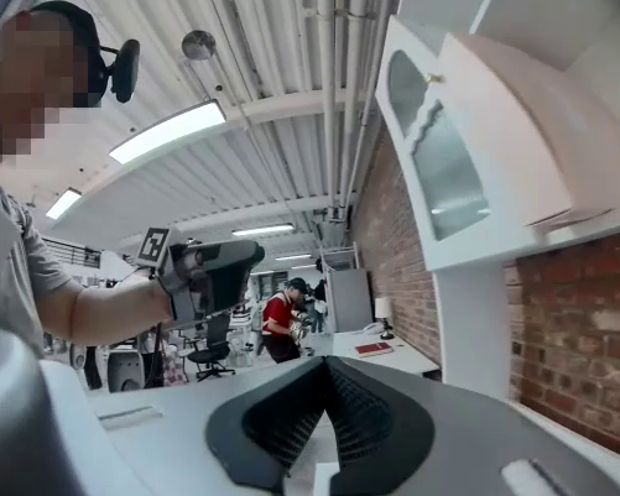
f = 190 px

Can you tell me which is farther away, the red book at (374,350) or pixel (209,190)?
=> Pixel (209,190)
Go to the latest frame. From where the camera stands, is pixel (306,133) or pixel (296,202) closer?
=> Pixel (306,133)
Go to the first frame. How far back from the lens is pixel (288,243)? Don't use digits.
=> Sixteen feet
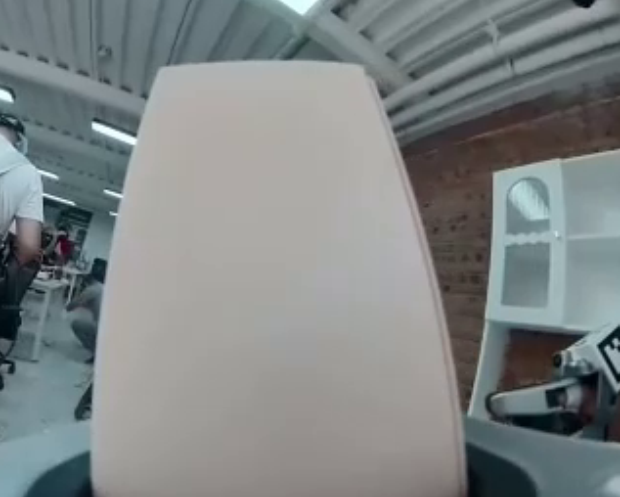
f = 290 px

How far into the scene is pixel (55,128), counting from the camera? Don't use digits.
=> Eleven feet
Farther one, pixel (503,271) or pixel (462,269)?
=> Pixel (462,269)
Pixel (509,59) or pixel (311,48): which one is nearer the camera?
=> Pixel (509,59)
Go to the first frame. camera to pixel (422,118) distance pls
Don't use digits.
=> One foot
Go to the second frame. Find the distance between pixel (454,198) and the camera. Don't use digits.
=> Six feet
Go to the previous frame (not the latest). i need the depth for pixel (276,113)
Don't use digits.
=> Five feet
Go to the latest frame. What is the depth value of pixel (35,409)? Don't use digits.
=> Five feet
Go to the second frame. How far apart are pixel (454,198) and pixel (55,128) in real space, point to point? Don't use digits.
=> Eighteen feet
